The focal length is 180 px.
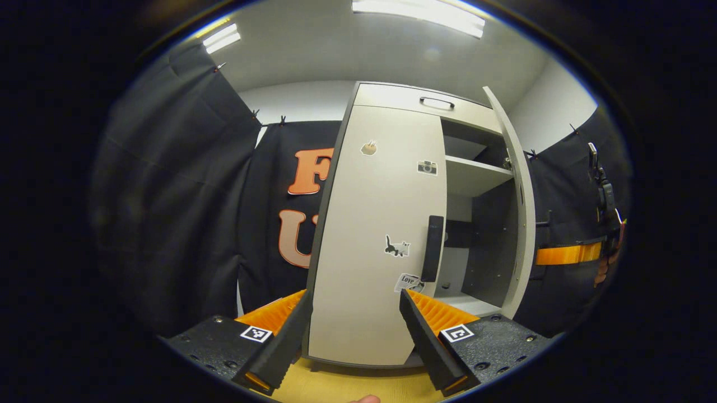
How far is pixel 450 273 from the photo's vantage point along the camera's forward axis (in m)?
0.620

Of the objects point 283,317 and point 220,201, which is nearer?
point 283,317

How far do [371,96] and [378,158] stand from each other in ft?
0.900

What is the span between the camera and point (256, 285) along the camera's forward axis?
825 mm

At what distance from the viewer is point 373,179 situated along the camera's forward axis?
0.392m

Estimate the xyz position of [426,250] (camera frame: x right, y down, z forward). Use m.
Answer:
(0.134, 0.100, 0.315)

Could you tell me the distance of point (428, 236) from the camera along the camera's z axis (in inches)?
12.64

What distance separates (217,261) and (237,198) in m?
0.407

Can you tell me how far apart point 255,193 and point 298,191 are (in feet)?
0.875

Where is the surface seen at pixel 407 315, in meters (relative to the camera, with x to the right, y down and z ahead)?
(0.040, 0.100, 0.112)

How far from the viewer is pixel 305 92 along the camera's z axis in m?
1.601

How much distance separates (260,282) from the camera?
2.743 ft

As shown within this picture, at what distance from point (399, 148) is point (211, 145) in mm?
823

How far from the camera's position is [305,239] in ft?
2.856

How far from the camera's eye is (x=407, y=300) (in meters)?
0.122

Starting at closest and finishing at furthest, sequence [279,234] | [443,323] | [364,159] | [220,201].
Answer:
[443,323]
[364,159]
[220,201]
[279,234]

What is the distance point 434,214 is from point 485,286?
0.404 m

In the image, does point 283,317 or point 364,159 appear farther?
point 364,159

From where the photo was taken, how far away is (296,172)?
0.956 meters

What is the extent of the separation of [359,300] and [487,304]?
44.2cm

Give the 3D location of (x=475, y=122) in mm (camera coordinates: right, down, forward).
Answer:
(376, -295, 419)

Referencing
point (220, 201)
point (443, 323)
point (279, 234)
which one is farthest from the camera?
point (279, 234)
